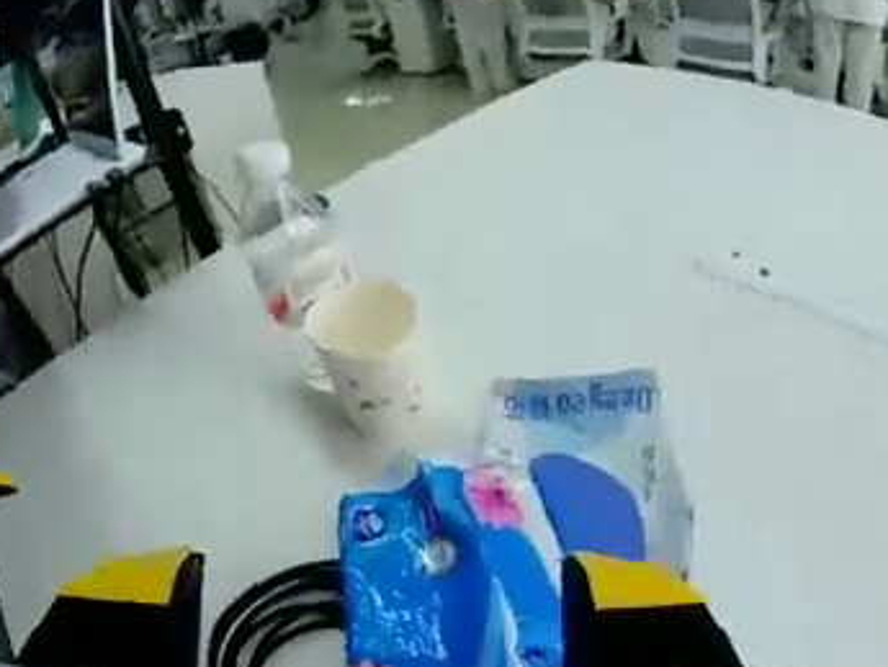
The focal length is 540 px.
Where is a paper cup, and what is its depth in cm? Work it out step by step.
Location: (366, 323)
Edge pixels: (356, 281), (373, 437)
Span in the image = sqrt((373 - 356)^2 + (437 - 281)^2) = 157 px
Physical span ≈ 9.8 cm
Depth = focal length * physical span / span in the image = 540 * 9.8 / 157 = 33.7 cm
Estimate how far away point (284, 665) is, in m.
0.226
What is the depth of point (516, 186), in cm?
57.9
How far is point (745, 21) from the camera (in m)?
1.744
